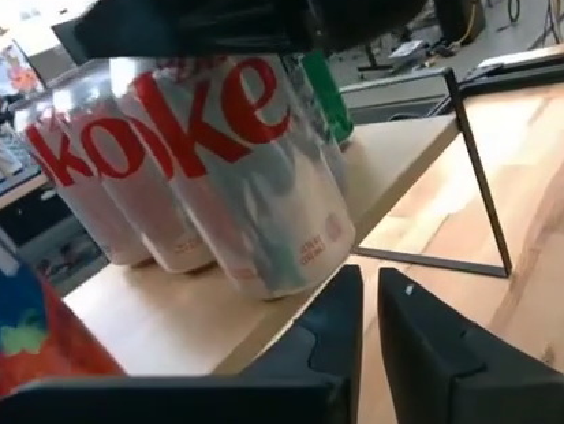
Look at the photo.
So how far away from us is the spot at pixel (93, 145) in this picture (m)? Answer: Approx. 0.228 m
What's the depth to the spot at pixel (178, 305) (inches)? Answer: Approx. 9.5 in
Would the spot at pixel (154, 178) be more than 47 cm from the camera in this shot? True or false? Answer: False
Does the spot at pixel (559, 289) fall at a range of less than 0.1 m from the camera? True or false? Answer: False
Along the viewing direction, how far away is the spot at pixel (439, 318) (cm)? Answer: Approx. 7.4 cm
